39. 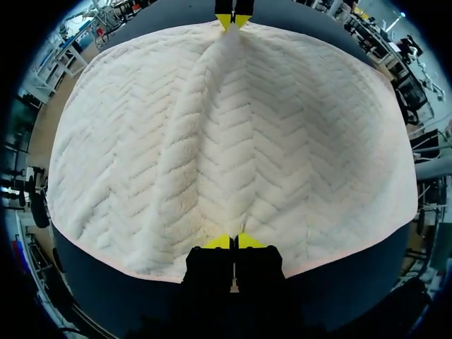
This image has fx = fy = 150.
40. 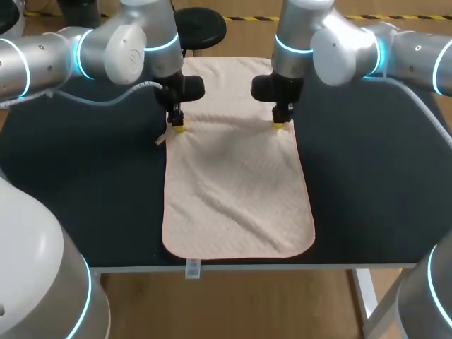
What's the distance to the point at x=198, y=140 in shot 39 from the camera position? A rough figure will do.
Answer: It's roughly 11cm from the lens.
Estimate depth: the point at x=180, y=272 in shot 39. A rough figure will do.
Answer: Maybe 10cm.
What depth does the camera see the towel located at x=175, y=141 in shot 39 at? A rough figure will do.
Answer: Somewhere near 11cm.
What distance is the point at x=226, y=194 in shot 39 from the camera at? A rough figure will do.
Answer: Approximately 11cm.
